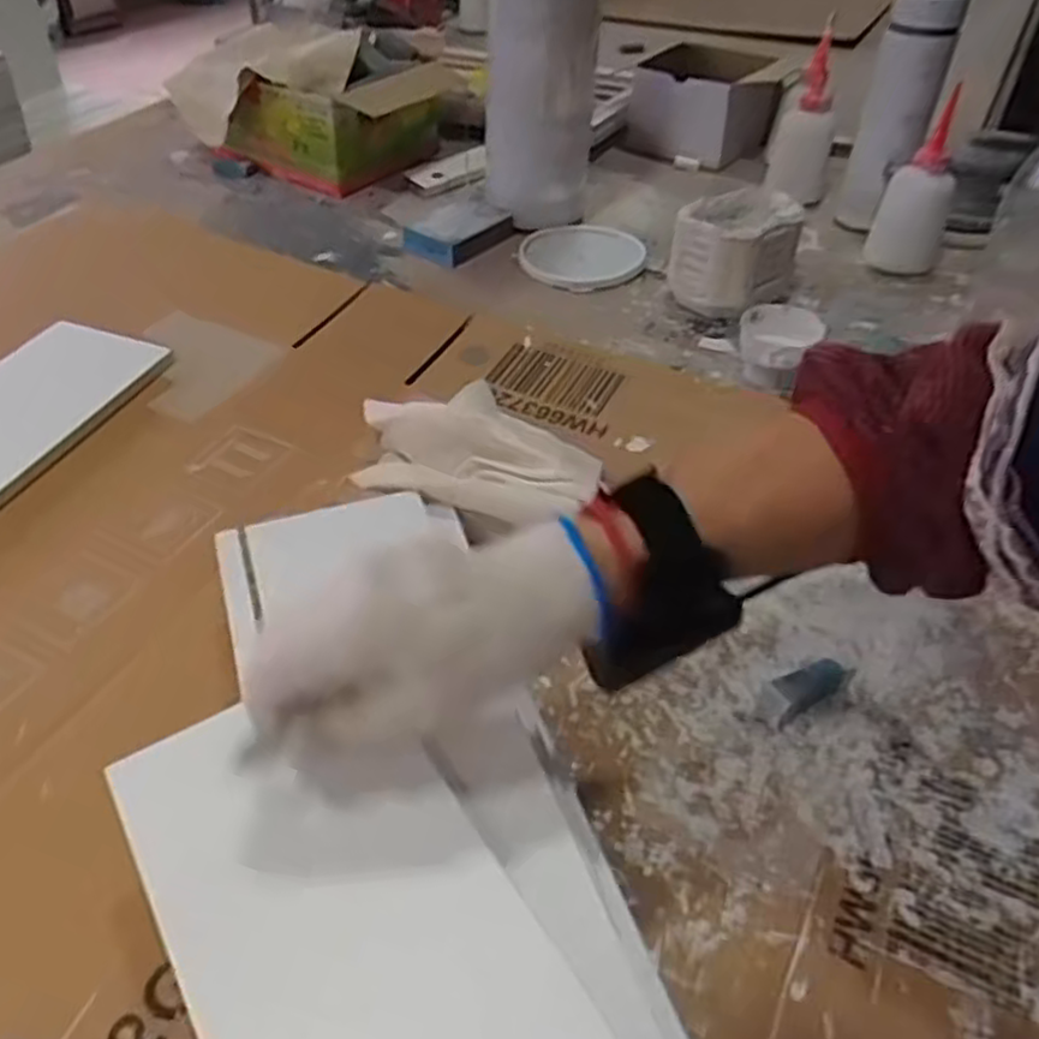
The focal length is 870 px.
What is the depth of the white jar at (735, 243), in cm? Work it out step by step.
Edges: (670, 251), (797, 251)
Actual span ~ 11.6 cm
Apparent span = 797 - 670 = 127 px
Depth = focal length * actual span / apparent span = 870 * 11.6 / 127 = 79.5 cm
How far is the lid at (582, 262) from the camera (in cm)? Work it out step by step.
Edges: (517, 258), (648, 258)
Actual span ~ 13.2 cm
Apparent span = 648 - 517 = 131 px
Depth = focal length * actual span / apparent span = 870 * 13.2 / 131 = 87.7 cm
